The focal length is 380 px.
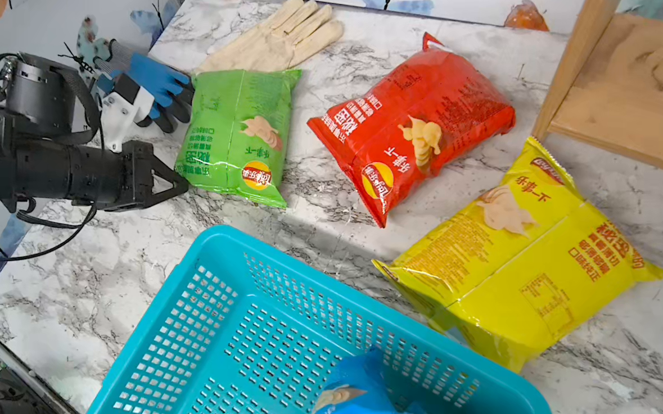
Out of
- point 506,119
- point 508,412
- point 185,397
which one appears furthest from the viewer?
point 506,119

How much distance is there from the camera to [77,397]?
434mm

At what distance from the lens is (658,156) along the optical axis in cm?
40.3

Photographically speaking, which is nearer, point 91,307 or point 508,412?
point 508,412

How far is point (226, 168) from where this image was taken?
0.483 meters

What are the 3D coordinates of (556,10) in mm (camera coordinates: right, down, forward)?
(285, -233, 587)

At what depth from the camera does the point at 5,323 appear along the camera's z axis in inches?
19.71

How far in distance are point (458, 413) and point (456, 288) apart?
11.3 cm

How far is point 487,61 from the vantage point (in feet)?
1.919

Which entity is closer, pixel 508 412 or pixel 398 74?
pixel 508 412

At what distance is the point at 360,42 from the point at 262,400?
518 millimetres

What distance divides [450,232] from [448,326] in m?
0.087

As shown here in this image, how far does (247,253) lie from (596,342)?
35.2 cm

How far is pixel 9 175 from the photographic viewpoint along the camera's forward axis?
277 millimetres

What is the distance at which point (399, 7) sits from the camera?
676mm

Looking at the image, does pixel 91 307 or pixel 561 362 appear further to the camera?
pixel 91 307

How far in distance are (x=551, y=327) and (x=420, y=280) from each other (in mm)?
115

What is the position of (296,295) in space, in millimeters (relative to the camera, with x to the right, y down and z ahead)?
(-40, 91, 403)

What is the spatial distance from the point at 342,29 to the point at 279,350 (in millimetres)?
491

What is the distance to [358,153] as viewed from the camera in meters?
0.469

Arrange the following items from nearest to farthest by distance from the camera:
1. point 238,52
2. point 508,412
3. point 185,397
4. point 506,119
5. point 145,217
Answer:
point 508,412 → point 185,397 → point 506,119 → point 145,217 → point 238,52

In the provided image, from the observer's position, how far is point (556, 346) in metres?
0.405

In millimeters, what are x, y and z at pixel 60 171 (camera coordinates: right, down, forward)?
(-253, -33, 320)
